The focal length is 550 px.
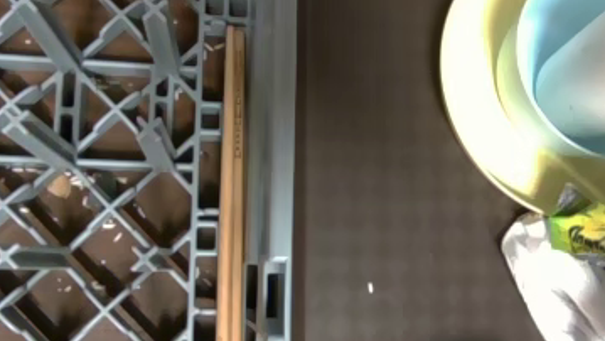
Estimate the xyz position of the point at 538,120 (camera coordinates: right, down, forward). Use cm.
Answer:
(13.2, -2.7, 30.9)

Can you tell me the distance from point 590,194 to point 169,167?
10.11 inches

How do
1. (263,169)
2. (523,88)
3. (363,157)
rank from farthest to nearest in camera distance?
1. (363,157)
2. (523,88)
3. (263,169)

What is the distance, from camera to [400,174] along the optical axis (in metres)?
0.34

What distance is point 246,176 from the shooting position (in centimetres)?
29.1

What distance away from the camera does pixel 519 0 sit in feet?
1.18

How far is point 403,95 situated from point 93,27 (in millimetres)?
187

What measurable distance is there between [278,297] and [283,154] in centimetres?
5.9

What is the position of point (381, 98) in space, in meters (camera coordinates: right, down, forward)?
(0.049, -0.044, 0.342)

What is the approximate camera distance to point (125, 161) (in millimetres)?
295

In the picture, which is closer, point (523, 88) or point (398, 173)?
point (523, 88)

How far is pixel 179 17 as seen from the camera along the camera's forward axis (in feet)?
1.06

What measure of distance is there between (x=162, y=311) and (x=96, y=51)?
149 mm

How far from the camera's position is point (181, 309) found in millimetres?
298

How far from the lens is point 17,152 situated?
29.6 cm

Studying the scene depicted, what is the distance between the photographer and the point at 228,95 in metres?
0.30

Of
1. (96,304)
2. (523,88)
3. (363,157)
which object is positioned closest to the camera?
(96,304)

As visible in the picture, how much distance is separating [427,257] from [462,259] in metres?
0.02

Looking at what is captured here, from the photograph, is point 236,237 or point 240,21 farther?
point 240,21

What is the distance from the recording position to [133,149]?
30.4cm

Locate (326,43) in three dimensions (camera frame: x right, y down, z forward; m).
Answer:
(0.014, -0.078, 0.342)

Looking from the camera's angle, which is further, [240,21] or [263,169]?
[240,21]

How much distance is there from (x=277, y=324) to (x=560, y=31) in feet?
0.83
